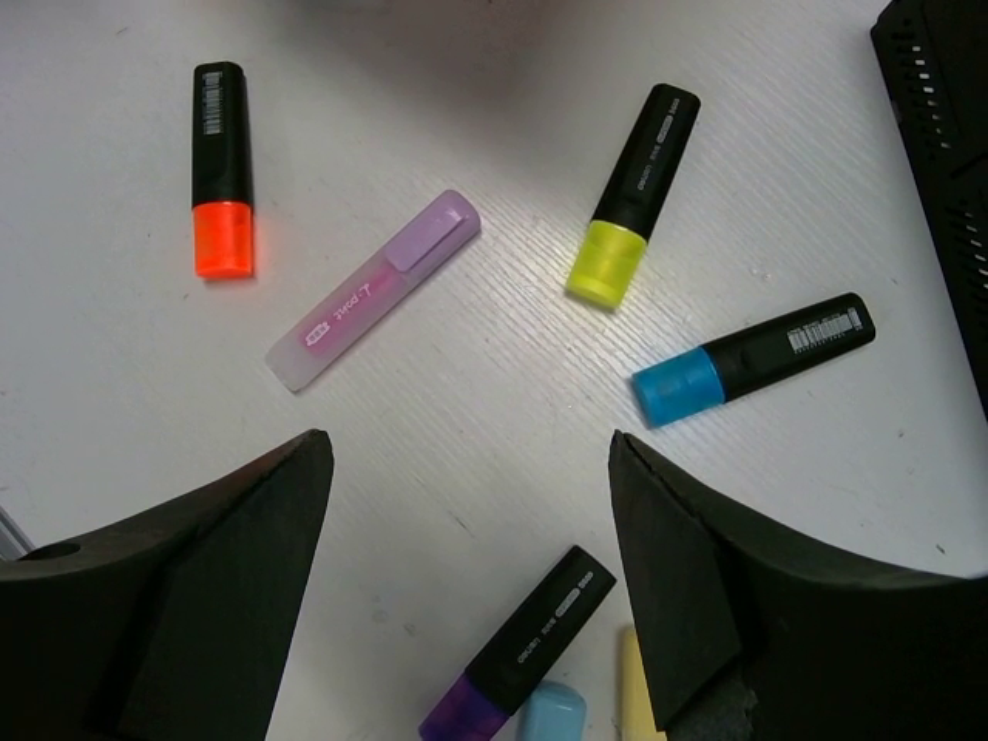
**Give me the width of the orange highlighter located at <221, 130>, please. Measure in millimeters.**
roughly 26 mm

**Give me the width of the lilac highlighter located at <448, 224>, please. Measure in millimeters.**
roughly 23 mm

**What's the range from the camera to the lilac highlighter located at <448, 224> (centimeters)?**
27.1 cm or so.

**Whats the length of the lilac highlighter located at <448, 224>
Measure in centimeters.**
Best guess, 11.8 cm.

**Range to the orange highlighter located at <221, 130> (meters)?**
0.283 m, roughly.

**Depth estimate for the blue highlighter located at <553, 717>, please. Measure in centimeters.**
25.1 cm, roughly.

